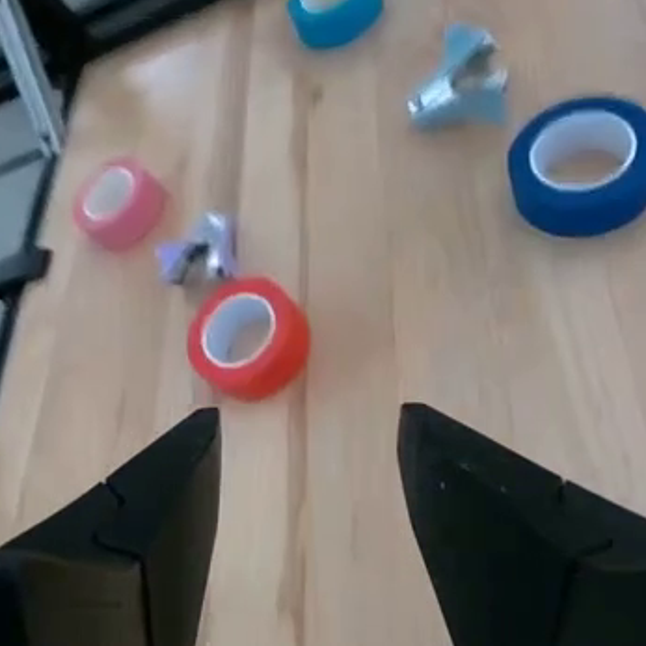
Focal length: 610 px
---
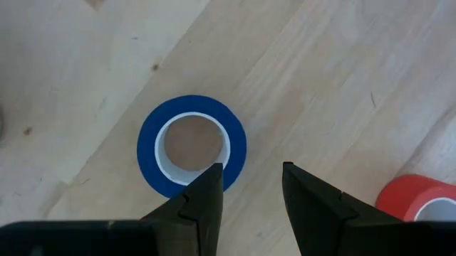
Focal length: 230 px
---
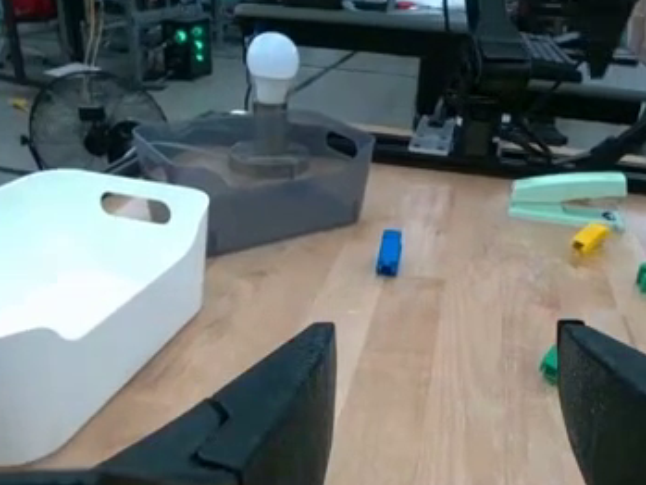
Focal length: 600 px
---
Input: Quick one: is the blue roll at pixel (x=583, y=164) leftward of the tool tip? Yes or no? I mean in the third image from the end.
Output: no
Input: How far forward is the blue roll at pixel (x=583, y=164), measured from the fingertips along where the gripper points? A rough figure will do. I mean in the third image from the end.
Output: 7 inches
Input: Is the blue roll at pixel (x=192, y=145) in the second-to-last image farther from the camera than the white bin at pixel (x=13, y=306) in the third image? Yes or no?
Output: no
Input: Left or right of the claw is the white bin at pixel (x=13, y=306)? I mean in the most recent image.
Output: left
